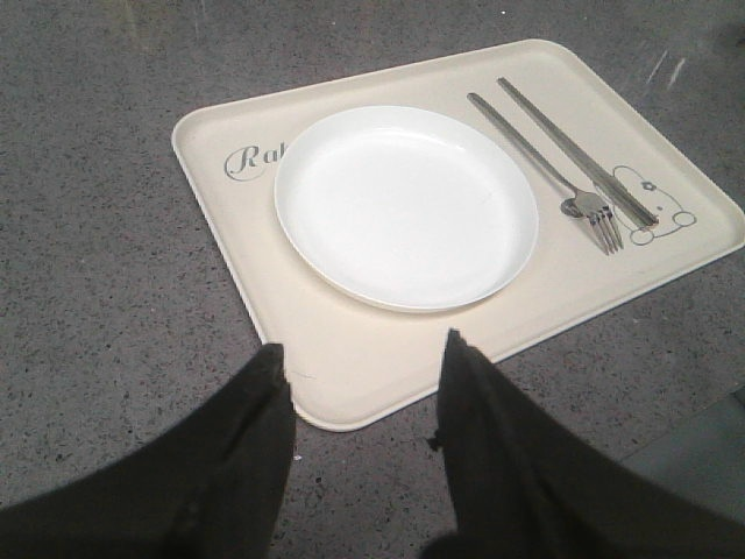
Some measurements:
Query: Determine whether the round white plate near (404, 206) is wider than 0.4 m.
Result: No.
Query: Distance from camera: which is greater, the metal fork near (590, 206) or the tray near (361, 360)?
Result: metal fork
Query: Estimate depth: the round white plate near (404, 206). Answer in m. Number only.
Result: 0.405
